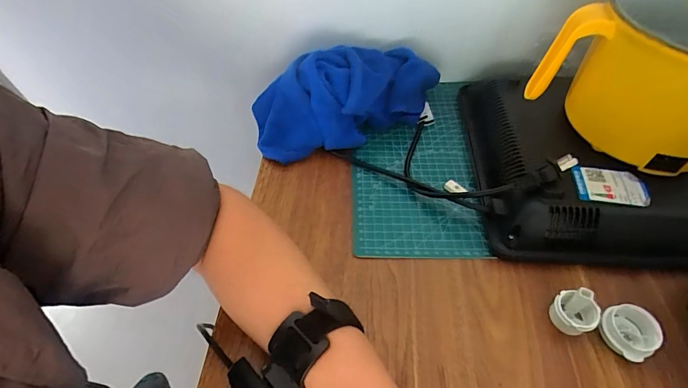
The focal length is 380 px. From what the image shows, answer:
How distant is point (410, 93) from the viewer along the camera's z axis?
1.643ft

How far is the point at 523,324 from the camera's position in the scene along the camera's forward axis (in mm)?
336

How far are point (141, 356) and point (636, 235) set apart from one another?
0.57 metres

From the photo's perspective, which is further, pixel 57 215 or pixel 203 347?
pixel 203 347

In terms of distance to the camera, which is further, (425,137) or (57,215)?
(425,137)

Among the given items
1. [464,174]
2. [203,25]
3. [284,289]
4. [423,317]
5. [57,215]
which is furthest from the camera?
[203,25]

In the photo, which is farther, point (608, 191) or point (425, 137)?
point (425, 137)

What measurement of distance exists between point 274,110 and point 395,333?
294mm

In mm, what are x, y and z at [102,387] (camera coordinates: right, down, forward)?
(-268, 214, 417)

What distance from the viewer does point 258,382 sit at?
0.26 metres

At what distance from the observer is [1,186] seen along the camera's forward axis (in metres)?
0.20

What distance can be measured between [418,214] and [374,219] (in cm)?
5.0

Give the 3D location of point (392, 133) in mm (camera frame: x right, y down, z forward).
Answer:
(63, -79, 489)

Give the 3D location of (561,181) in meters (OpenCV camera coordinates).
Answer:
(0.203, -0.012, 0.350)

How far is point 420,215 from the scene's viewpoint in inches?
16.08

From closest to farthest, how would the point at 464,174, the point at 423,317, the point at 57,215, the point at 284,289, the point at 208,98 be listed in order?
the point at 57,215 < the point at 284,289 < the point at 423,317 < the point at 464,174 < the point at 208,98

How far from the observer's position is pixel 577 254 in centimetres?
36.7

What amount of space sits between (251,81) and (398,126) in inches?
9.65

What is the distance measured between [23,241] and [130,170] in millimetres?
68

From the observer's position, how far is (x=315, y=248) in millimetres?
386

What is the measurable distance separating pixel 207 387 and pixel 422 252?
0.741 feet

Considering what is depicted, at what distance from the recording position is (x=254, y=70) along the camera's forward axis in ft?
1.82

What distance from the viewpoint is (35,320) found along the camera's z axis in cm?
20.2
